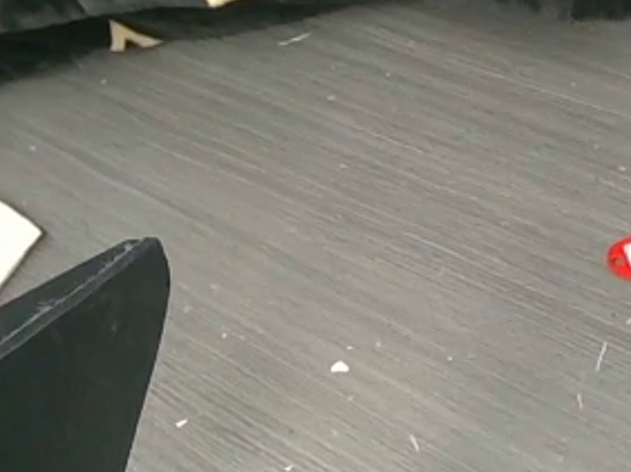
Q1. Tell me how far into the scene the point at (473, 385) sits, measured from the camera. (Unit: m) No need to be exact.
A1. About 0.50 m

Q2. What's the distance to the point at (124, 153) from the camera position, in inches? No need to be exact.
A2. About 26 in

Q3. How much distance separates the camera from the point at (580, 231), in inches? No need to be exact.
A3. About 20 in

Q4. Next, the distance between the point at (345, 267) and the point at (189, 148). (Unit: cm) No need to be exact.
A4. About 16 cm

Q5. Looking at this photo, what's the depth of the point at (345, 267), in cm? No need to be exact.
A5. About 55 cm

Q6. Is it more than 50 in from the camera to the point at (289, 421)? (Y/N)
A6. N

